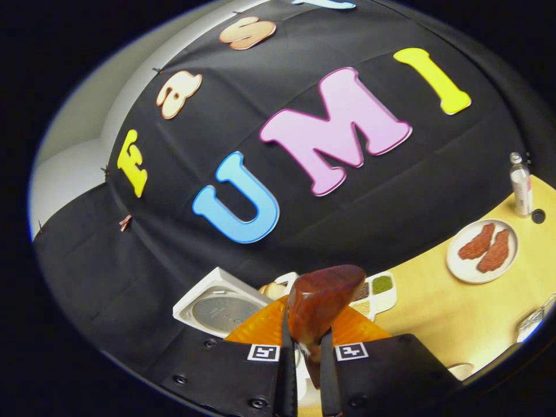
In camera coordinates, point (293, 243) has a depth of 0.635 metres.
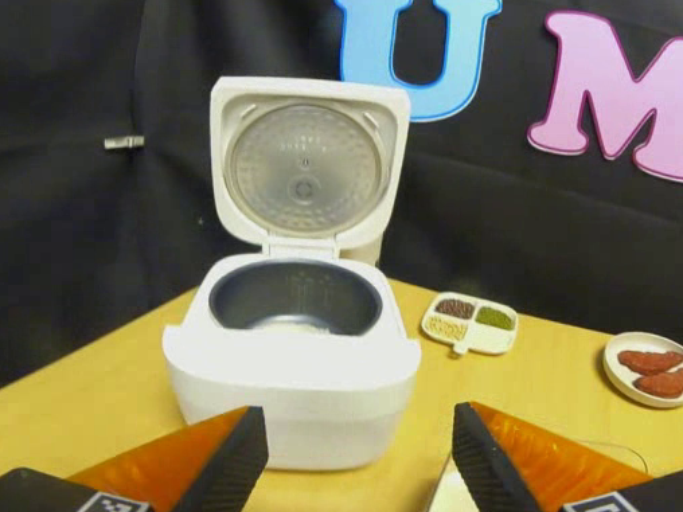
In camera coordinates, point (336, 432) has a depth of 0.363 metres.
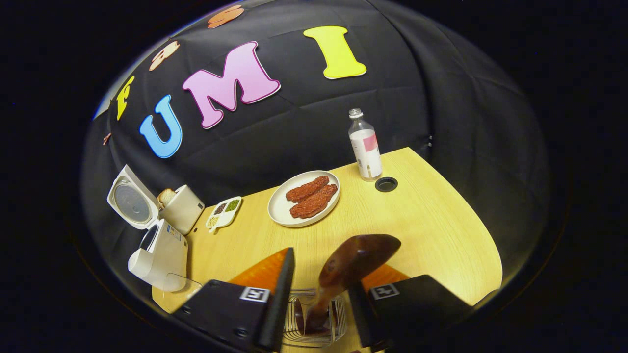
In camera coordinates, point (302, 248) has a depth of 0.283 metres.
